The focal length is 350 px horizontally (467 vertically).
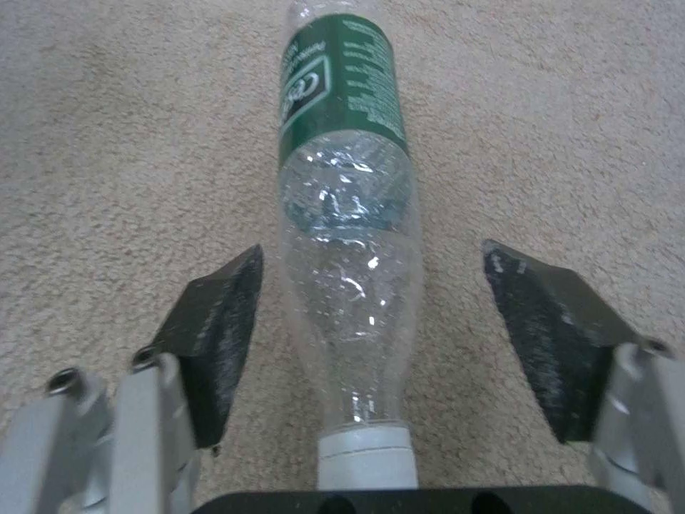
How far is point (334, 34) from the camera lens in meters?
0.14

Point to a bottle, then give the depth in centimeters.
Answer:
(346, 235), 11.8 centimeters

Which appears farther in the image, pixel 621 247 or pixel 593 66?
pixel 593 66

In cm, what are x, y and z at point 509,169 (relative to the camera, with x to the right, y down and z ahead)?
(9.5, -3.8, 19.8)

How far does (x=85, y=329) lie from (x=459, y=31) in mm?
263

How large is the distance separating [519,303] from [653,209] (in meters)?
0.15

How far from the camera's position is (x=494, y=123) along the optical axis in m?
0.21

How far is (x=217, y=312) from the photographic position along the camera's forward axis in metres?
0.09

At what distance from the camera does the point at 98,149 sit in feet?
0.64

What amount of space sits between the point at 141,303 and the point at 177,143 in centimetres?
7.6

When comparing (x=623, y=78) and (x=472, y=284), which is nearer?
(x=472, y=284)

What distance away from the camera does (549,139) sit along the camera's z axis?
210 millimetres

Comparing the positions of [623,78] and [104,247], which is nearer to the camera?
[104,247]

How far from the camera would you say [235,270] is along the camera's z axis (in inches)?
3.98

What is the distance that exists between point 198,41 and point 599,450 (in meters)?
0.26

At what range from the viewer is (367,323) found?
0.355ft

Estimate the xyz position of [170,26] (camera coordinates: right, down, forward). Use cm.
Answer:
(-12.0, -12.1, 24.0)

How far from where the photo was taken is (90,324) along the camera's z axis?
0.15 m
